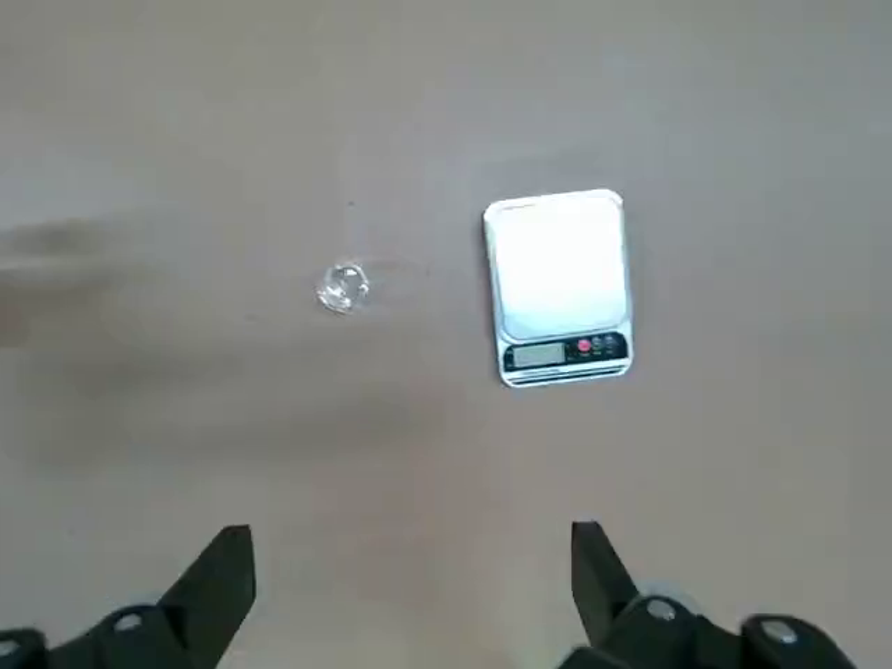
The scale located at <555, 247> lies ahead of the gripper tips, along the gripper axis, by 41.9 centimetres.
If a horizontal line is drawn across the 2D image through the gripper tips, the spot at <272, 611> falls below it.
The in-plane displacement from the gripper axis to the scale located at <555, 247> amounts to 11.8 centimetres right and 10.0 centimetres up.
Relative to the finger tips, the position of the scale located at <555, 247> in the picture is higher.
